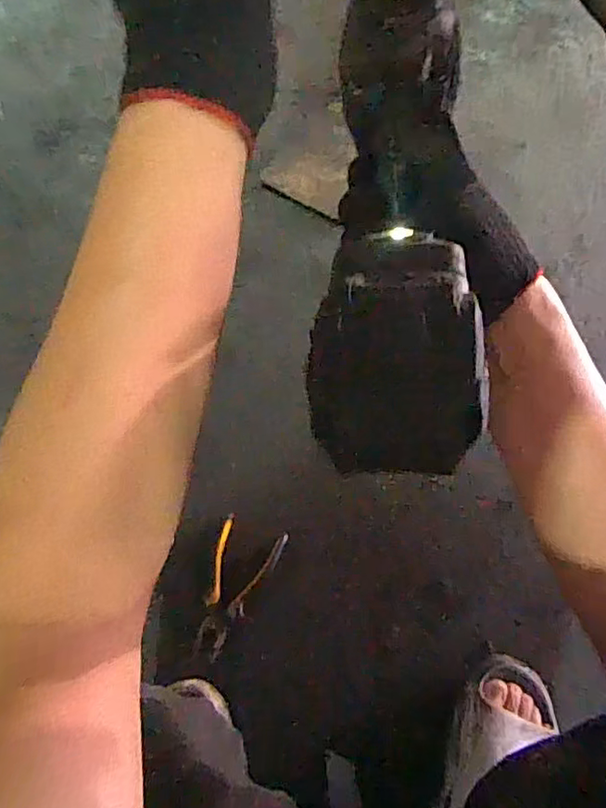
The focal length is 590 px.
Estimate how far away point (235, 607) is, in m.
0.82
